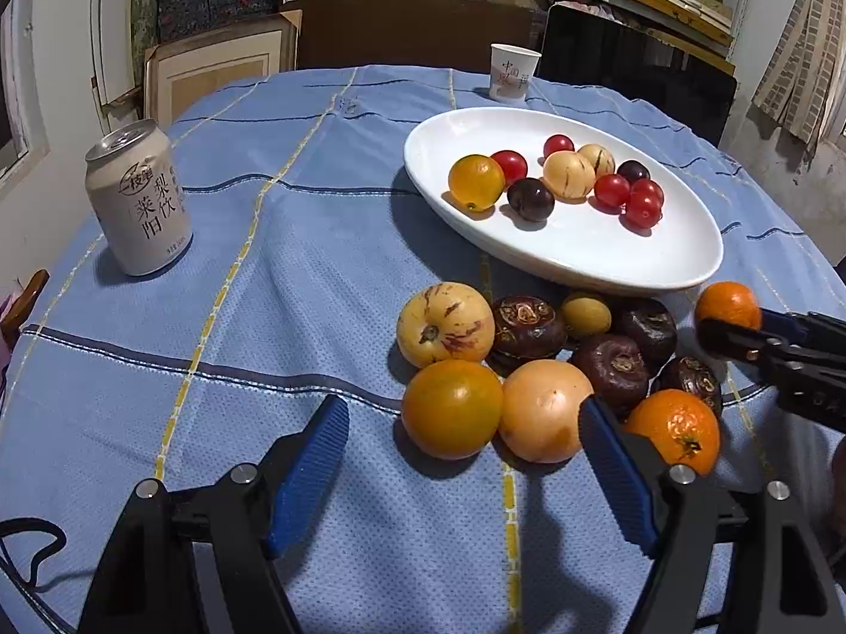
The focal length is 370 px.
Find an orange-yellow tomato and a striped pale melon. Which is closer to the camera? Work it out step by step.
Orange-yellow tomato: pixel (453, 409), depth: about 12.0 cm
Striped pale melon: pixel (445, 325), depth: about 14.3 cm
Comparison: 12.0 < 14.3
Answer: orange-yellow tomato
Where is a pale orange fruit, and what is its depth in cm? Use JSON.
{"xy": [546, 412], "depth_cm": 13.2}
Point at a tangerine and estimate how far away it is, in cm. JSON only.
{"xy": [677, 430], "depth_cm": 12.0}
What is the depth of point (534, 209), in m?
0.228
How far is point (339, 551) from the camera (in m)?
0.106
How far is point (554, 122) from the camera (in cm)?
33.9
